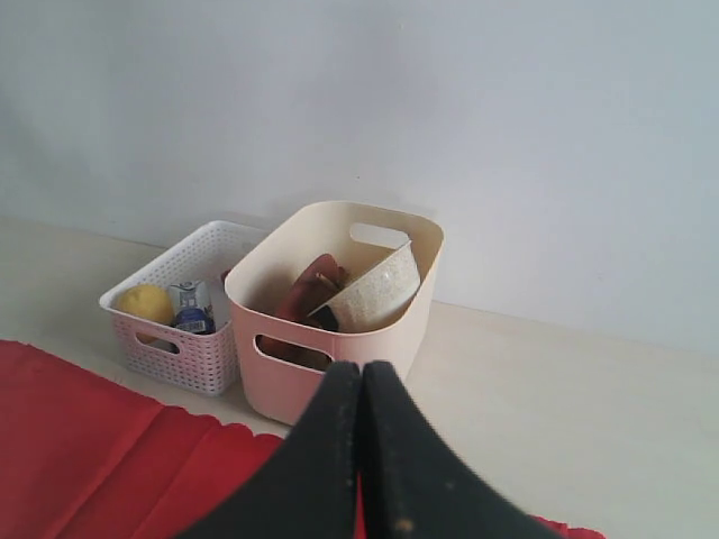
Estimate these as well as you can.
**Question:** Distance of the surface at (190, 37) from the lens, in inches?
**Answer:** ~26.6 inches

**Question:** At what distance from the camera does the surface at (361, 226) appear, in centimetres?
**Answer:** ~69.7 centimetres

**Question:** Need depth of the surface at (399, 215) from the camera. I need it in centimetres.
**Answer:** ~66.2 centimetres

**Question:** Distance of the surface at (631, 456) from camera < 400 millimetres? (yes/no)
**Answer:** No

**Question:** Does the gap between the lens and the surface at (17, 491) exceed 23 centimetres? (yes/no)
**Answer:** Yes

